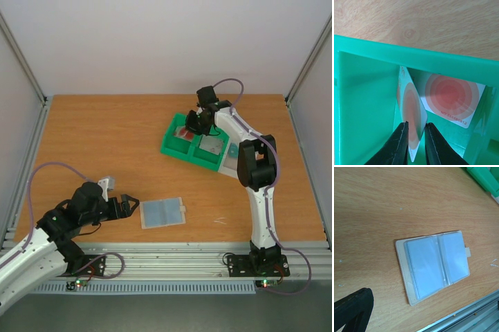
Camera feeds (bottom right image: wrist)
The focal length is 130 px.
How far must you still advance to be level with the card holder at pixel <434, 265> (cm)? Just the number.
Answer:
13.2
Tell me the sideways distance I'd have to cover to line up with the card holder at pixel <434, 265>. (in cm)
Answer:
left 0.4
